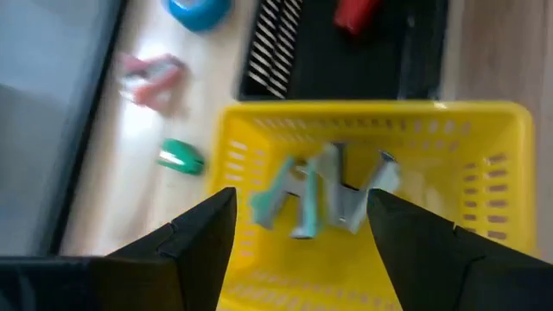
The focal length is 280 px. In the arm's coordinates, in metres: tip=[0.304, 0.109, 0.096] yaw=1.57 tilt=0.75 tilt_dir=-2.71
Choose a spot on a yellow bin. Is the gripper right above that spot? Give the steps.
Yellow bin: pixel (467, 173)
Spot straight below the gripper: (341, 224)
Error right in the image ≈ 0.076 m
Error up in the image ≈ 0.026 m
Image right, in the arm's axes = (cos(yaw), sin(yaw)) = (cos(1.57), sin(1.57)) = (0.001, 1.000)
Image up, in the arm's axes = (-sin(yaw), cos(yaw)) = (-1.000, 0.001)
Move = error right × image right + error up × image up = 0.076 × (0.001, 1.000) + 0.026 × (-1.000, 0.001) = (-0.026, 0.076) m
New position = tip + move = (0.304, 0.109) + (-0.026, 0.076) = (0.278, 0.185) m
Length of the move = √((-0.026)² + 0.076²) = 0.080 m
Lined up (within 0.02 m)? 0.080 ≥ 0.02, so no
